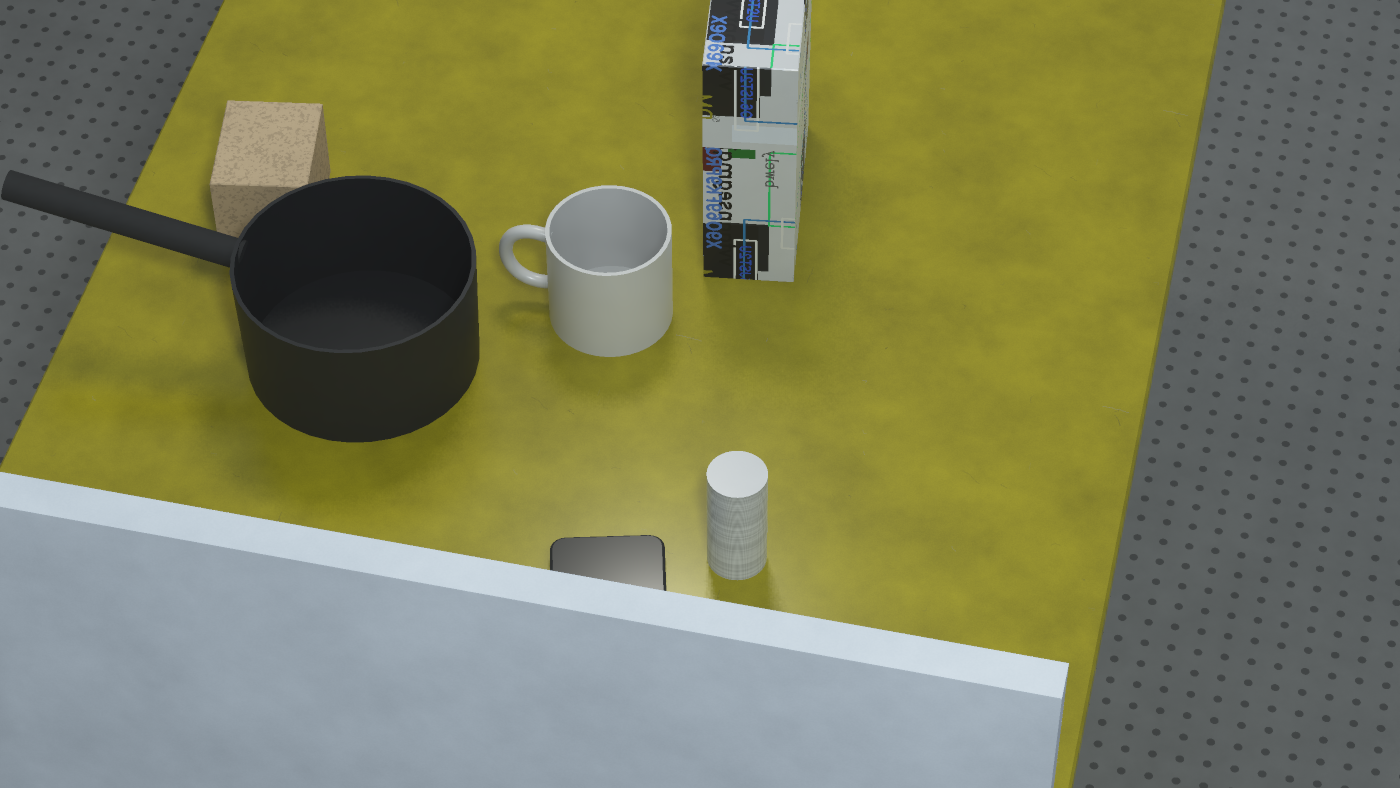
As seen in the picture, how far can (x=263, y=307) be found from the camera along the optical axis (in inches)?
97.37

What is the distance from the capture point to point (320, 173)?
8.319 feet

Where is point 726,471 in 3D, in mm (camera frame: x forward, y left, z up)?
(2275, -17, -51)

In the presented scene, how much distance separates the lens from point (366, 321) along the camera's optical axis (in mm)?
2478

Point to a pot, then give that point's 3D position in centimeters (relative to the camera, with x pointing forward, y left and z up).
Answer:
(329, 296), at (249.5, 26.7, 7.0)

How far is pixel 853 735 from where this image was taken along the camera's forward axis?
1.58 m

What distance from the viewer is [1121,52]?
2668 millimetres

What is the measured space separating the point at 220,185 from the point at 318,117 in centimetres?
9.4

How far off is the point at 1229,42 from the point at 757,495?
1.54m

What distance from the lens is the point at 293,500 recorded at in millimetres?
2373

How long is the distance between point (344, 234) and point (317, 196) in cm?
4.5

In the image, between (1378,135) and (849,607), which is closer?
(849,607)

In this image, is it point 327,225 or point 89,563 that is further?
point 327,225

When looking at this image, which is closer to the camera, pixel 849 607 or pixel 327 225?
pixel 849 607

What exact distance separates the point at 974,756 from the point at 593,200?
37.77 inches

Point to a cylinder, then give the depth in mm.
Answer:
(737, 515), 2274 mm

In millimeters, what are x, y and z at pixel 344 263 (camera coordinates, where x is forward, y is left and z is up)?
(2504, 257, 94)

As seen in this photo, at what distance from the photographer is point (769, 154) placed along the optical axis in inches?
94.98

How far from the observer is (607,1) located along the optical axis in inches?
106.68
